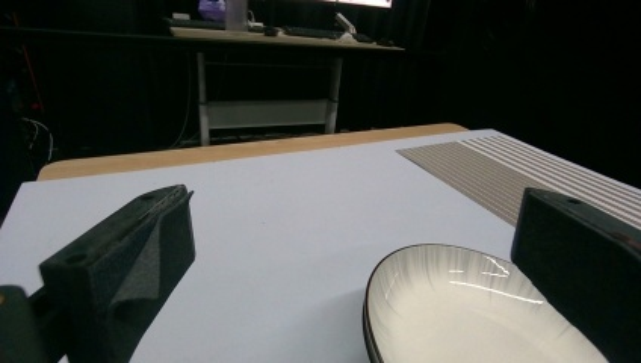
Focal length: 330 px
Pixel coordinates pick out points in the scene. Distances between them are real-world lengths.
**Question:** I'd like to know the distance between point (325, 40) and point (17, 229). Tell me briefly.
**Answer:** ~52.4 inches

**Question:** Tell me which of point (414, 49) and point (548, 88) sits nearer to the lens. Tell me briefly.
**Answer:** I'd say point (548, 88).

**Question:** point (479, 158) or point (357, 339) nearer to camera
Tell me briefly.
**Answer:** Point (357, 339) is nearer.

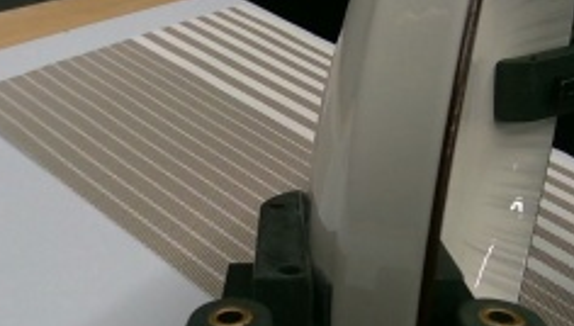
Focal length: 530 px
**Question:** I'd like to know the distance between point (293, 212) and point (246, 49). Tell me briefly.
**Answer:** ~15.3 inches

**Question:** Tell me which of point (361, 127) and point (173, 173) sits nearer to the lens. Tell me briefly.
**Answer:** I'd say point (361, 127).

**Question:** point (115, 149) or point (383, 66) nearer to camera
Tell me briefly.
**Answer:** Point (383, 66) is nearer.

